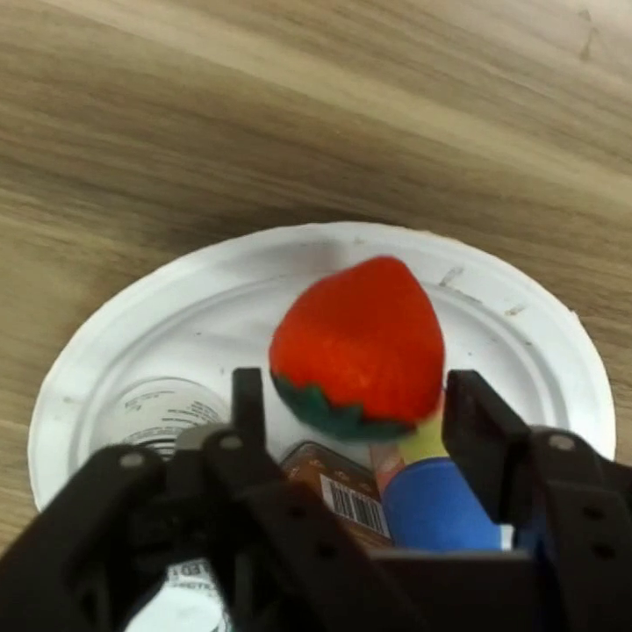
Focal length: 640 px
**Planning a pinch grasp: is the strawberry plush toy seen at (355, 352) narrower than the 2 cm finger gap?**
No

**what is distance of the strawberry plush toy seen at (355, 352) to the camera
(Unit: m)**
The strawberry plush toy seen at (355, 352) sits 0.15 m from the camera.

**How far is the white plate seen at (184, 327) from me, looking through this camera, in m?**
The distance between the lens and the white plate seen at (184, 327) is 0.23 m.

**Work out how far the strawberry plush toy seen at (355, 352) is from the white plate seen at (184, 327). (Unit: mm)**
The actual distance between the strawberry plush toy seen at (355, 352) and the white plate seen at (184, 327) is close to 90 mm.

